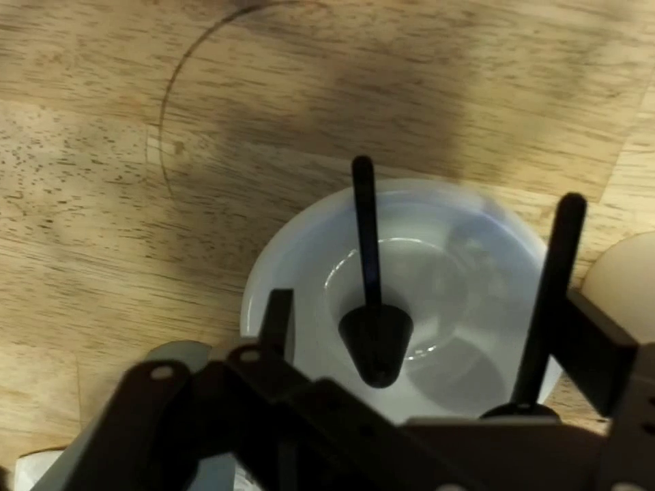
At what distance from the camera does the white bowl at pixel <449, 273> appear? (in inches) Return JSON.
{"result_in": 9.0}
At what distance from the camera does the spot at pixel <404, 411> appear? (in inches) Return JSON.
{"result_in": 10.0}
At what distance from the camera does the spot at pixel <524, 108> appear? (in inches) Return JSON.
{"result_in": 8.2}
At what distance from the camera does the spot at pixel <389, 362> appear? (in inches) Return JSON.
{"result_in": 8.2}
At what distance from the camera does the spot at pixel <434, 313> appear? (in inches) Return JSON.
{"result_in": 9.4}
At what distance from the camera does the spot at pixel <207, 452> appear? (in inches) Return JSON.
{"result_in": 4.5}
